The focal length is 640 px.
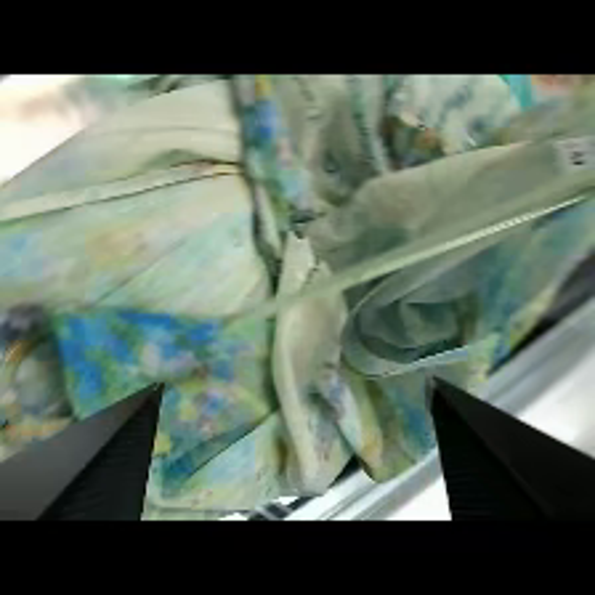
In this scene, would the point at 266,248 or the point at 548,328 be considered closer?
the point at 266,248

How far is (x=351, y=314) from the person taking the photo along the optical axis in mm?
409

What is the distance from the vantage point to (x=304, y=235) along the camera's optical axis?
1.301 feet

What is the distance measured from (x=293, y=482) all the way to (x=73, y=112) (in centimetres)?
24.5

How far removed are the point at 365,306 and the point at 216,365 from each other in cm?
11.8

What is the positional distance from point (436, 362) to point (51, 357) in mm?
229

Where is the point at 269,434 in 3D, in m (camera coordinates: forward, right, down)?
(0.371, -0.004, 0.073)

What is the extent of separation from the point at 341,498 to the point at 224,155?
0.819ft

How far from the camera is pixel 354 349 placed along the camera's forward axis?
0.418m

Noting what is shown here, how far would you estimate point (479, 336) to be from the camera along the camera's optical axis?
1.292 ft

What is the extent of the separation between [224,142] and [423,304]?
16.1 cm

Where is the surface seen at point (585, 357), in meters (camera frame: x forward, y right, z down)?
(0.617, 0.298, 0.048)

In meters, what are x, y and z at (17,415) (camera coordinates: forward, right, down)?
(0.322, -0.131, 0.054)

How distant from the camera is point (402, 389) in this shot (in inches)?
16.67

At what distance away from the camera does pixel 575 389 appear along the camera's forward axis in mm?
607

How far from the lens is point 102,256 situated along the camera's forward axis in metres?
0.340

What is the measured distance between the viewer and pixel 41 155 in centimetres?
33.0

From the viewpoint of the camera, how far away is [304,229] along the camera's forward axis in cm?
39.8

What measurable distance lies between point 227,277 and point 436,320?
140mm

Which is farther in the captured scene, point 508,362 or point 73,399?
point 508,362

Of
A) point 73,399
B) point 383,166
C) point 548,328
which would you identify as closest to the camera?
point 73,399

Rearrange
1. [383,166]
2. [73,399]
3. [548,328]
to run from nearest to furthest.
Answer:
1. [73,399]
2. [383,166]
3. [548,328]

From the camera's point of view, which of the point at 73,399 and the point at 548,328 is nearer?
the point at 73,399
